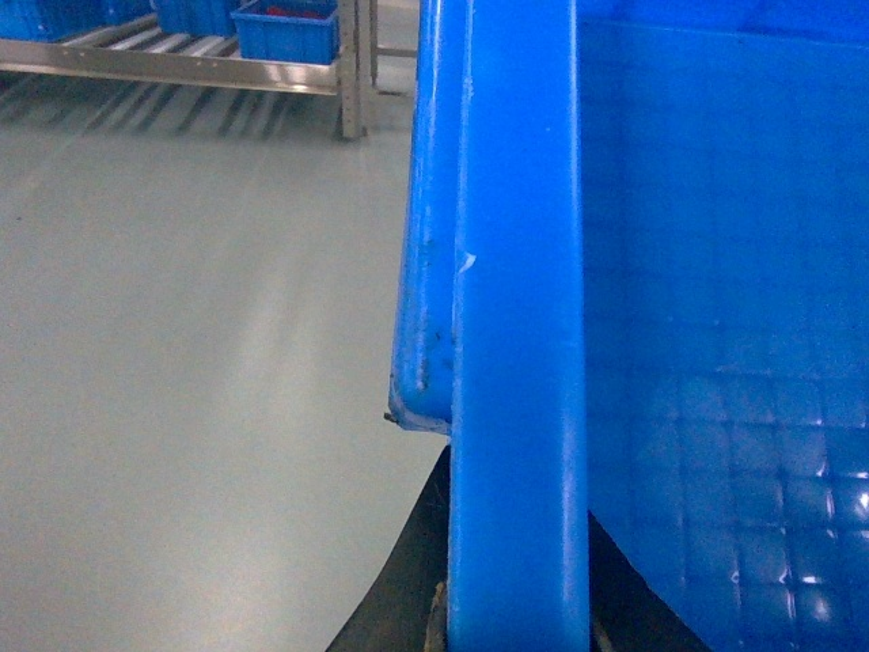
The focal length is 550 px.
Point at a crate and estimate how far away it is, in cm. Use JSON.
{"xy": [318, 37], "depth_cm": 187.4}
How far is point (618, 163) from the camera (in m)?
0.252
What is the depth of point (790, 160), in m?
0.260
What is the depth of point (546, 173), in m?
0.071
